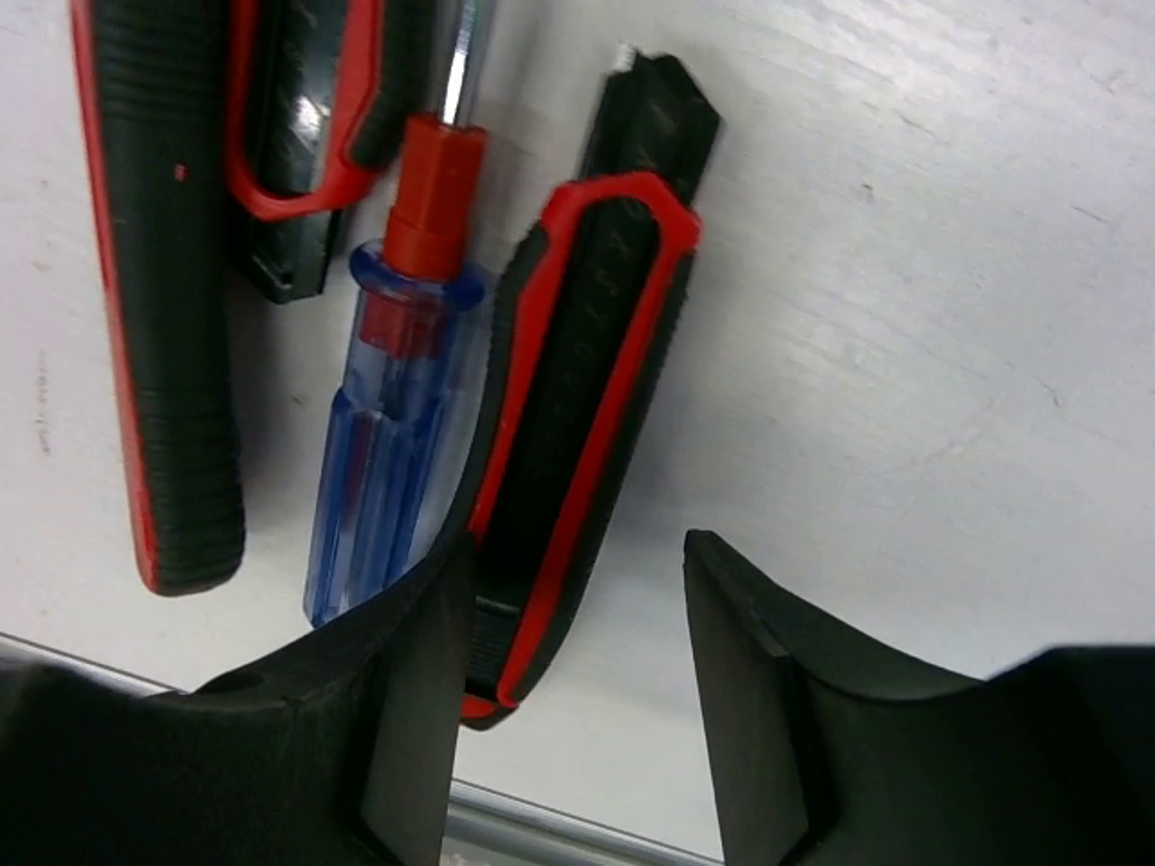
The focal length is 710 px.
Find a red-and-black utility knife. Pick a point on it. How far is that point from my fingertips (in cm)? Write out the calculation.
Where the fingertips would meet: pixel (576, 549), depth ≈ 14.9 cm
Red-and-black utility knife: pixel (591, 289), depth ≈ 11.6 cm
Forward = object depth - fingertip depth = 11.6 - 14.9 = -3.3 cm
Right of the fingertips ≈ 0.3 cm
Down from the fingertips ≈ -4.7 cm
Straight-line distance = √(forward² + right² + down²) = √((-3.3)² + 0.3² + (-4.7)²) = 5.8 cm
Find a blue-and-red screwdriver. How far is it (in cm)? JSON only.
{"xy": [415, 278], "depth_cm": 12.2}
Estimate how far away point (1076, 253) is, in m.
0.12
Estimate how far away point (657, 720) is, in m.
0.19
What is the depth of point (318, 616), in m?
0.16
